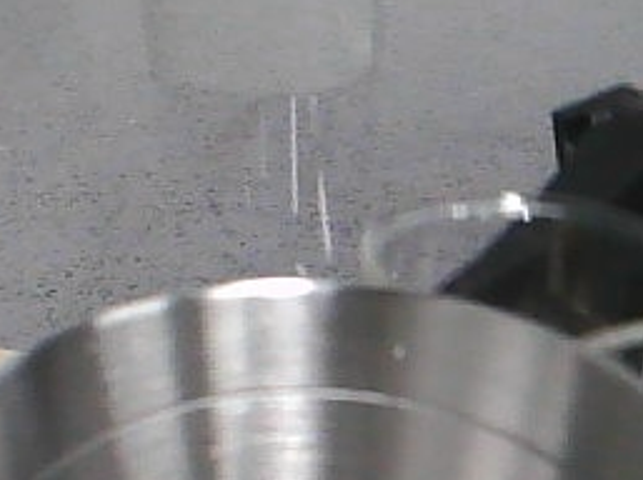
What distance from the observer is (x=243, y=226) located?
0.463 meters

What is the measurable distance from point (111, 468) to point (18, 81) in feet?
1.644

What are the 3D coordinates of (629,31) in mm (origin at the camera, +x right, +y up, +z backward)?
(166, 113, -673)

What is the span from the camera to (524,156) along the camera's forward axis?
0.525 metres

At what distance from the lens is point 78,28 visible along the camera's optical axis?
66.4cm

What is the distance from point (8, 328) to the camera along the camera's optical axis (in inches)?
15.63

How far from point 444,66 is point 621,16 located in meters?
0.134

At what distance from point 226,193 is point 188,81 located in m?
0.128

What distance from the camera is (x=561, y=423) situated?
0.379ft

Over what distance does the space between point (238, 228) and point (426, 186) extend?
0.084 meters

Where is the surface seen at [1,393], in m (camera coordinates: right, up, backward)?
(-0.028, -0.013, -0.107)

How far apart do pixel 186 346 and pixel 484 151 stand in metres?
0.418

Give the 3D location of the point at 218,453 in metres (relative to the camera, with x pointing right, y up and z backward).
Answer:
(-0.010, -0.022, -0.125)

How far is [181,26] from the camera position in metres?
0.671

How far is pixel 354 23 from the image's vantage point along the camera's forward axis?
0.679 meters

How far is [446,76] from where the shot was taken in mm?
607

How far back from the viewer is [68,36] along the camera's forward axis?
0.651 meters

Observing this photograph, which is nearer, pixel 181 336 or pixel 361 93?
pixel 181 336
